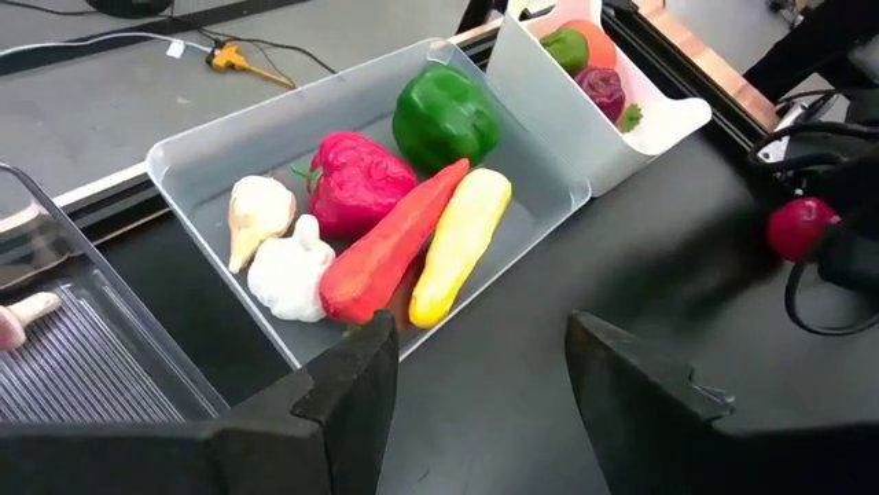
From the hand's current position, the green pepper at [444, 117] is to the left.
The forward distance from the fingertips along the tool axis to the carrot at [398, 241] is 168 mm.
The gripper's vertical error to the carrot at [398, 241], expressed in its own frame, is 34 mm down.
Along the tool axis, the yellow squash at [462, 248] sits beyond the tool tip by 175 mm.
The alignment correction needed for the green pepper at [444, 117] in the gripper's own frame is 10 mm to the left and 36 mm up.
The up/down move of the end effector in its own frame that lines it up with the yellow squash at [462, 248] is 41 mm down.
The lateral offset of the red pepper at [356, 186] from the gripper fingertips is 68 mm to the left.
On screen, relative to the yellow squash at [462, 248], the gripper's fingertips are lower.
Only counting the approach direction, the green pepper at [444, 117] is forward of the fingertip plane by 252 mm.
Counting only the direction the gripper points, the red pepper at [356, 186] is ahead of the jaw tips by 191 mm.
